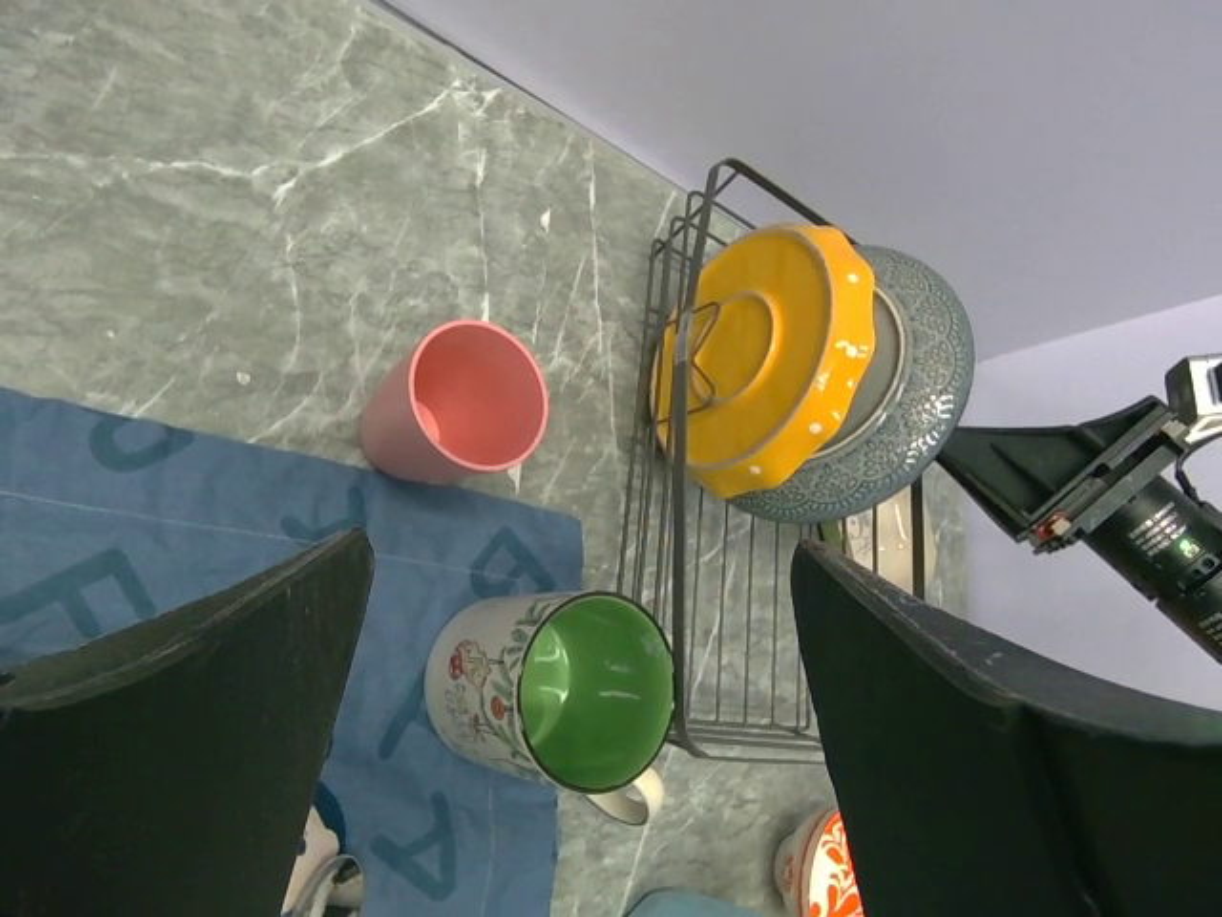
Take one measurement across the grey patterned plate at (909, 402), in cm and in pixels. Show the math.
Real span: about 17.4 cm
Edges: (813, 521), (937, 276)
Span in the image = sqrt((937 - 813)^2 + (521 - 276)^2) = 275 px
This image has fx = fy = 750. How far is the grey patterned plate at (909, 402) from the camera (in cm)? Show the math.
Depth = focal length * real span / span in the image = 750 * 17.4 / 275 = 47.5 cm
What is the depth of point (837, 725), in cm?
11.8
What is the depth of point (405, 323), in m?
0.47
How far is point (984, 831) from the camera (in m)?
0.07
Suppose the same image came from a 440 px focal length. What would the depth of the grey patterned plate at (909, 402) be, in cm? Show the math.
Depth = focal length * real span / span in the image = 440 * 17.4 / 275 = 27.8 cm
